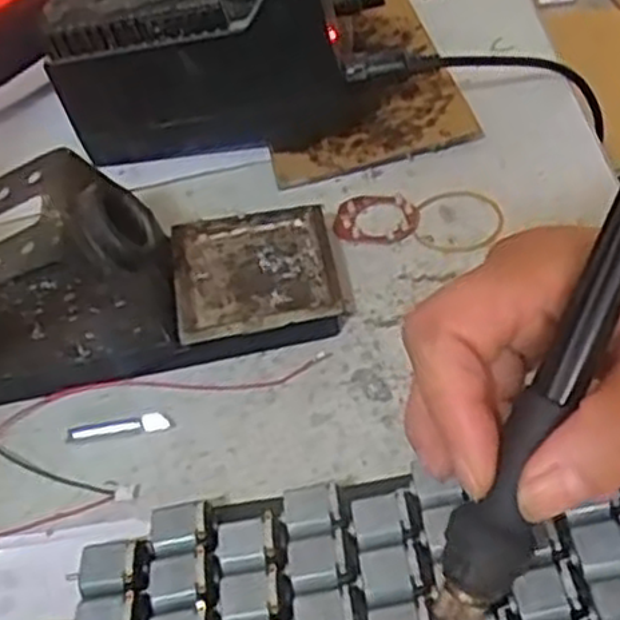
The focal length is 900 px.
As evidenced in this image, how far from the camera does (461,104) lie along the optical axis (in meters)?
0.465

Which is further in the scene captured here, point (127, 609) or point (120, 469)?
point (120, 469)

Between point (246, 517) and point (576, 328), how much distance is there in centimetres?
14.6

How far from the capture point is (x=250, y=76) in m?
0.438

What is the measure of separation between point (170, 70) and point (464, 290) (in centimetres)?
25.1

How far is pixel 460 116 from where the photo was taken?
18.02 inches

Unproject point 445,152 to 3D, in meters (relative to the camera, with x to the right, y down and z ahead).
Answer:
(0.069, -0.080, 0.451)

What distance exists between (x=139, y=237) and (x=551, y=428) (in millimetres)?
212

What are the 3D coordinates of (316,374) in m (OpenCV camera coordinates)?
(0.003, 0.027, 0.371)

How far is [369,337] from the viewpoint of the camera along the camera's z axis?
379mm

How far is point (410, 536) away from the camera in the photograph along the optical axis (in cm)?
30.1

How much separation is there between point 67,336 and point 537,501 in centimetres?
24.5

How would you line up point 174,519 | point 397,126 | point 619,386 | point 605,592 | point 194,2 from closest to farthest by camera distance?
1. point 619,386
2. point 605,592
3. point 174,519
4. point 194,2
5. point 397,126

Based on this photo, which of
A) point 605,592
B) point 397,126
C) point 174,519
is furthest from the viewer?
point 397,126

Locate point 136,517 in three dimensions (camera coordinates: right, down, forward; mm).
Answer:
(-63, 76, 336)

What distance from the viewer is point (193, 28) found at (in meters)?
0.417

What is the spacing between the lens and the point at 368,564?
0.974 ft

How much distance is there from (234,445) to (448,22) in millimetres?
325

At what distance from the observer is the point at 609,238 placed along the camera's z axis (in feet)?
0.731

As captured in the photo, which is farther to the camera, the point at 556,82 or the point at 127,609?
the point at 556,82

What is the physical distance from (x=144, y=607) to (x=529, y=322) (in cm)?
16.2

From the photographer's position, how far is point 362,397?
0.359 m

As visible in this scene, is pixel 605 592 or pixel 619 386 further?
pixel 605 592
